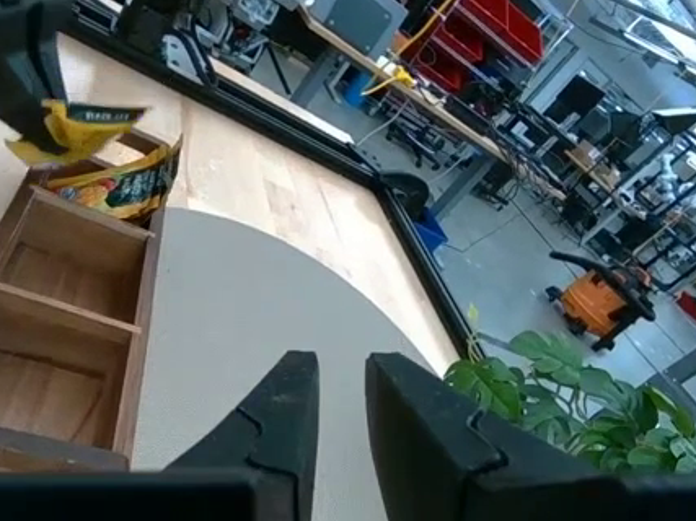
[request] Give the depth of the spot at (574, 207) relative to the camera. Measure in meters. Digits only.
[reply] 4.63
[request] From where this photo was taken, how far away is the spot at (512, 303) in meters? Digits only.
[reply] 3.29
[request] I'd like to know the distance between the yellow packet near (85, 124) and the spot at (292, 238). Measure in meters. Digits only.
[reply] 0.26
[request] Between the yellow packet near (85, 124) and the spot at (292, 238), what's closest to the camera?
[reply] yellow packet near (85, 124)
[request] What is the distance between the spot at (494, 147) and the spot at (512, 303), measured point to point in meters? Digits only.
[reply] 1.01
